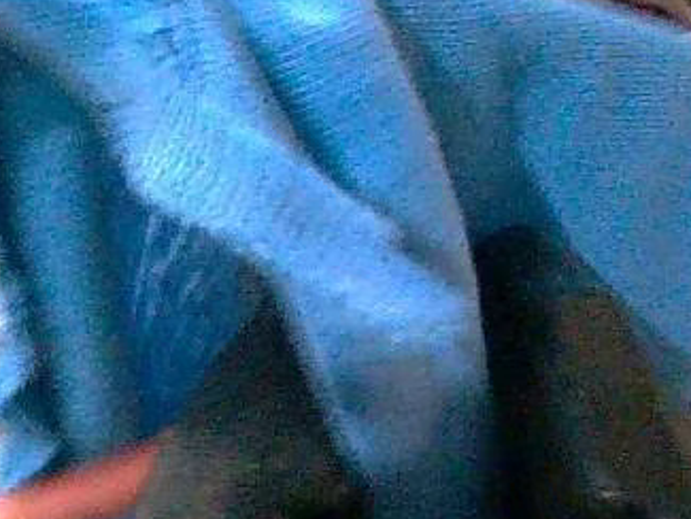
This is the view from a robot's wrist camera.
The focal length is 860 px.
How far off is the surface at (315, 86) from whoever took this picture? Tell me briefly.
Looks like 68 mm.
Which of the two, the surface at (581, 162) or the surface at (237, 175), is further from the camera? Tell me briefly.
It's the surface at (581, 162).
distance camera the surface at (277, 71)
Tell me briefly.
Depth: 68 mm.
Depth estimate for the surface at (200, 166), please. Tell me briefly.
Roughly 63 mm from the viewpoint.
So how far is the surface at (277, 71) from the surface at (538, 230)? Tell me briefly.
Roughly 41 mm in a straight line.
I want to know how far the surface at (145, 279) is from the camera. Tell me briefly.
Maybe 90 mm.
What's the camera depth reading for the surface at (538, 230)? Tell me briefly.
96 mm, roughly.
